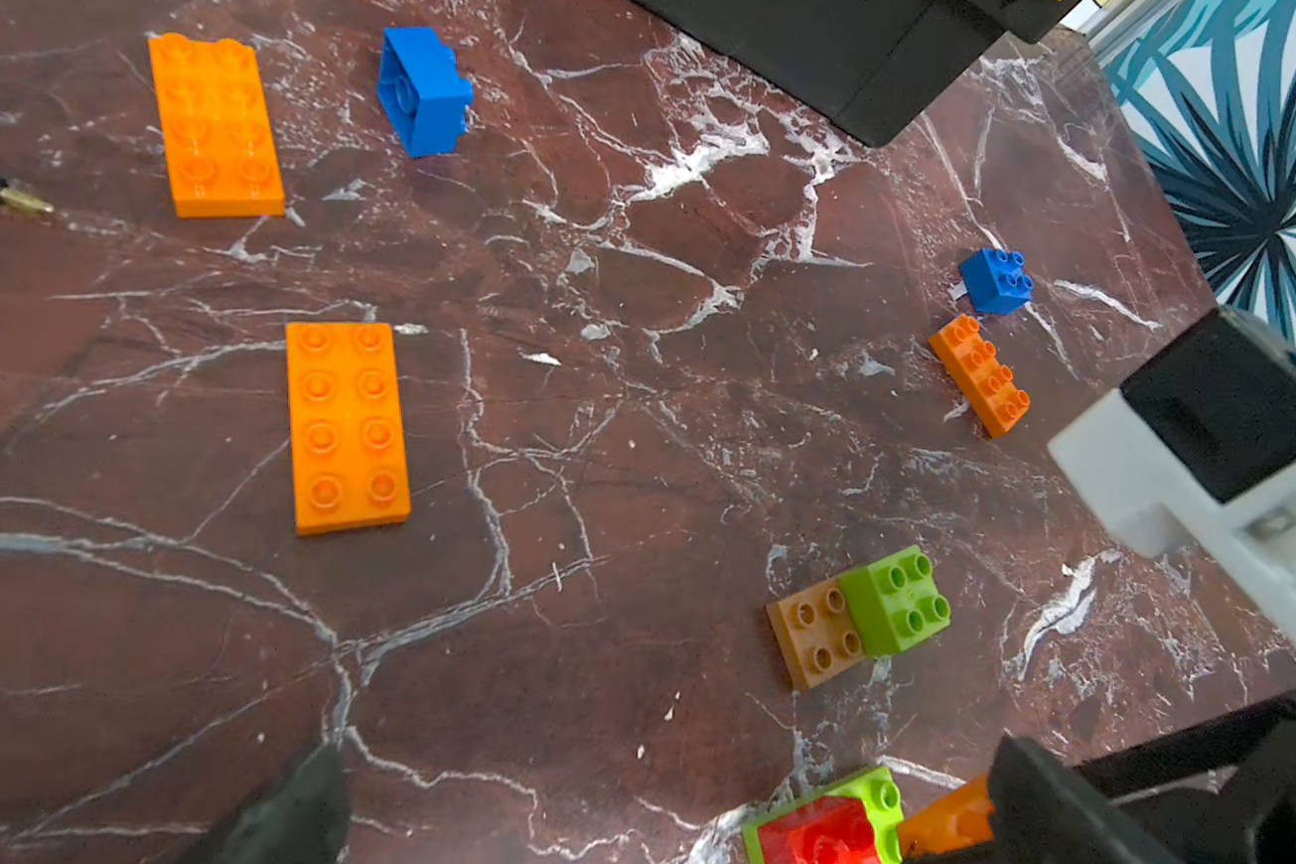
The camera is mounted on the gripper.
Edge to edge, how wide is the lime green brick at (x=896, y=603)?
Around 36 mm
Please tell me the depth of the lime green brick at (x=896, y=603) as seen from the camera.
Around 261 mm
Give me the range from the camera to the small blue brick at (x=425, y=98).
Around 249 mm
